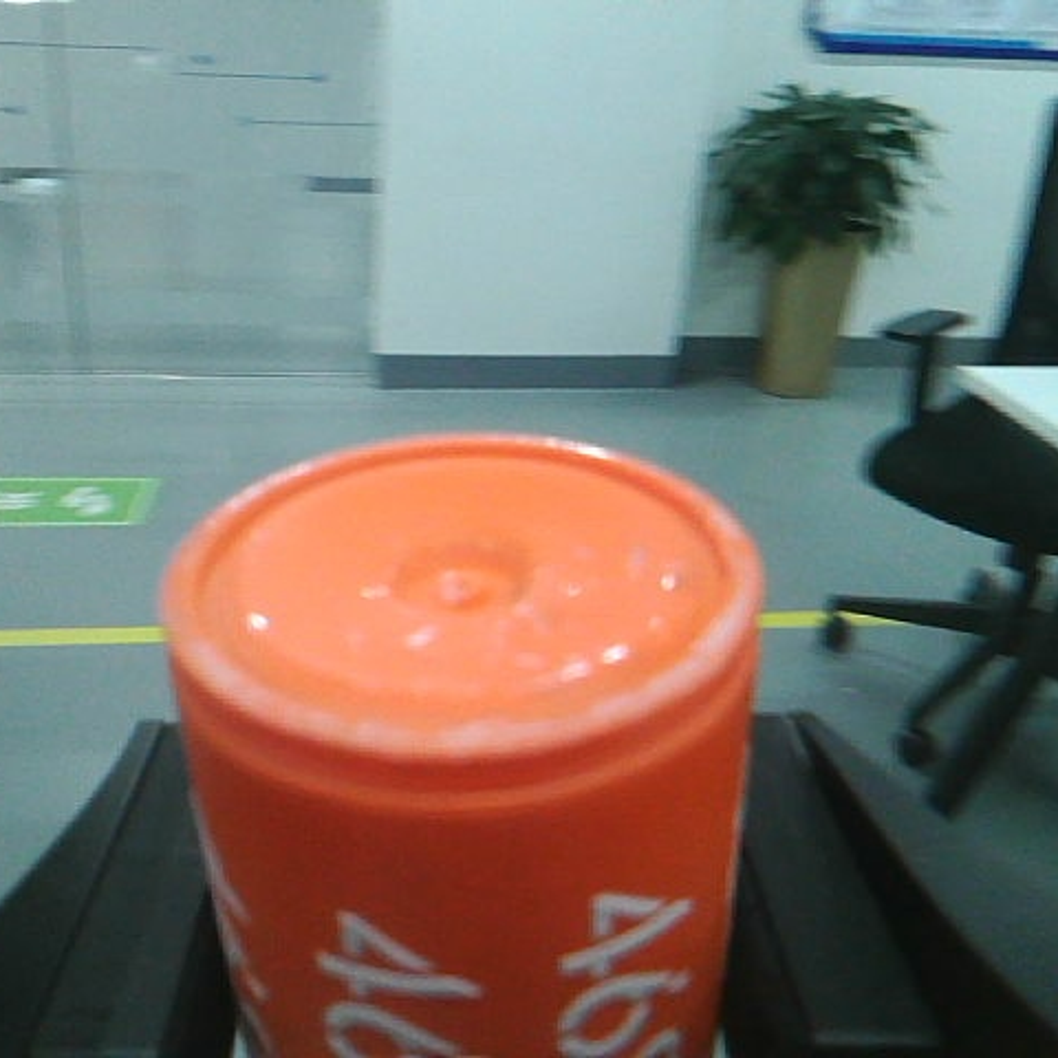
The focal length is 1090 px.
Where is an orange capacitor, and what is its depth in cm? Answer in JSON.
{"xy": [463, 730], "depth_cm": 6.6}
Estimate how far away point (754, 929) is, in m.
0.080
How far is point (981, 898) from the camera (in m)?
0.076
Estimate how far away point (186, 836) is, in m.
0.088
